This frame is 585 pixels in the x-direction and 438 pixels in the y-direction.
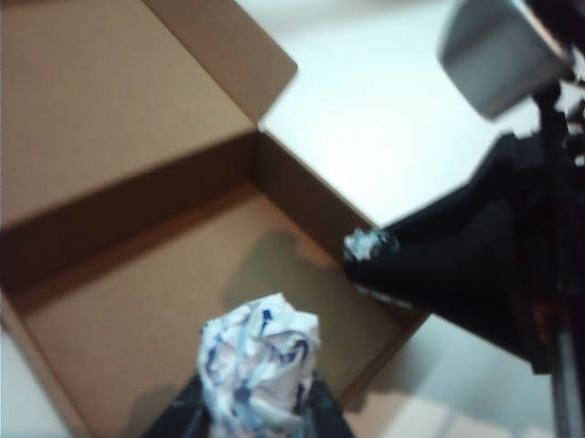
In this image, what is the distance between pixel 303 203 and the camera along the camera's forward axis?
33.6cm

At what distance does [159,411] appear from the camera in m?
0.24

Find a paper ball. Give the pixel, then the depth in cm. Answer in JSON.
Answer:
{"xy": [260, 365], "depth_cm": 9.3}

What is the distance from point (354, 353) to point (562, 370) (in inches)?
6.95

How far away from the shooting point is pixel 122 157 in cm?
27.5

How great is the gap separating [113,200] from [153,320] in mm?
83

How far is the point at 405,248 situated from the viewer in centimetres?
19.5

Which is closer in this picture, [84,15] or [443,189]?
[84,15]

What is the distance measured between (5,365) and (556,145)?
302mm

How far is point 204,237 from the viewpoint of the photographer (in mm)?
323

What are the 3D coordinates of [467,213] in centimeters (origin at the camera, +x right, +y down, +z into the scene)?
(7.6, -0.3, 19.0)

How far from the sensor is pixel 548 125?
0.593 ft

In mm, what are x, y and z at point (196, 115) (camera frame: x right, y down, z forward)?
(-79, -80, 317)

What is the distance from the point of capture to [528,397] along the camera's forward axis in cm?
30.5

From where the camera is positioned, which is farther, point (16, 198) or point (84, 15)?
point (84, 15)

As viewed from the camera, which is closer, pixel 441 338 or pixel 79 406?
pixel 79 406

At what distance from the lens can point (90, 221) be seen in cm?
26.8

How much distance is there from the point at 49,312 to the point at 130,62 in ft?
0.63
